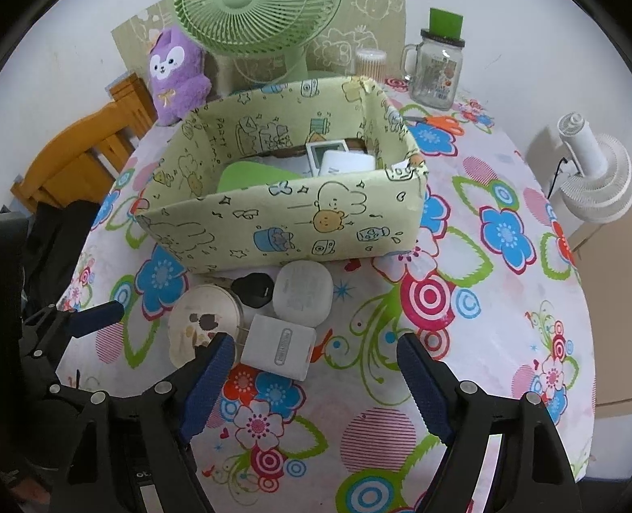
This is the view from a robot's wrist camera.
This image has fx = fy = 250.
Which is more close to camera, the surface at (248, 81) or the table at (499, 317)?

table at (499, 317)

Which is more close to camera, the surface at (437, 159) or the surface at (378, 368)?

surface at (378, 368)

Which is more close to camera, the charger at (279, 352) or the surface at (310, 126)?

charger at (279, 352)

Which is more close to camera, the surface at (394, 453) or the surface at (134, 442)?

surface at (134, 442)

